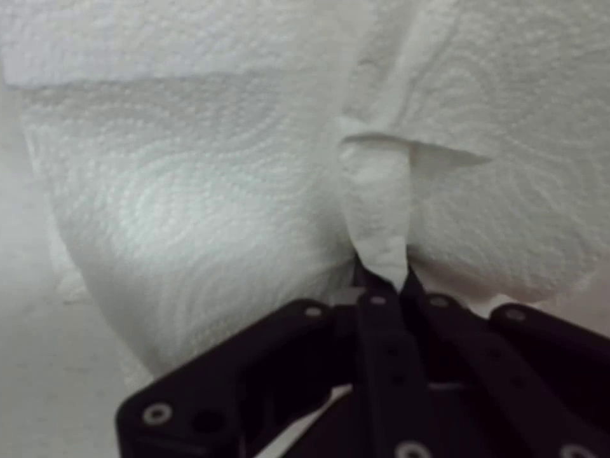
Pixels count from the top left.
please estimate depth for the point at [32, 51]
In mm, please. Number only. 130
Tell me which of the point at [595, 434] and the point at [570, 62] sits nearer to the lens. point at [595, 434]
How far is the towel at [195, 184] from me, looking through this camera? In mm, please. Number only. 146
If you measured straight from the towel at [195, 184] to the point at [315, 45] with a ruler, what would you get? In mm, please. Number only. 55
